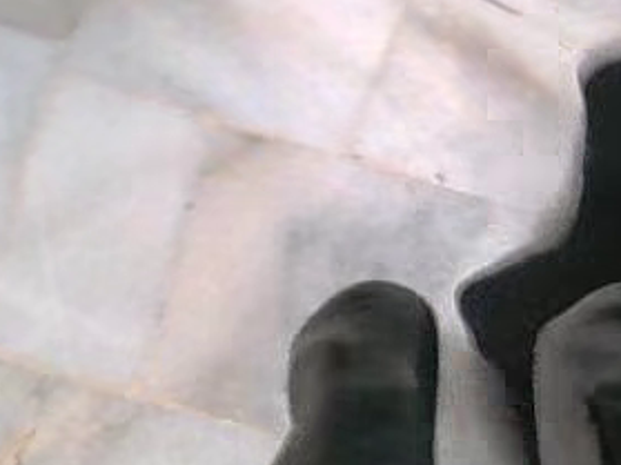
**The spot at (101, 463) is less than 40 cm from camera, true? Answer in JSON.**
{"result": false}

**The spot at (50, 223) is less than 140 cm from camera, true? Answer in JSON.**
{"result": true}

**The spot at (23, 130) is less than 40 cm from camera, true? Answer in JSON.**
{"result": false}

**The spot at (239, 192) is less than 100 cm from camera, true? Answer in JSON.**
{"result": true}

**The spot at (72, 317) is less than 200 cm from camera, true? Answer in JSON.**
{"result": true}

**The spot at (136, 379) is less than 100 cm from camera, true? Answer in JSON.**
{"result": true}

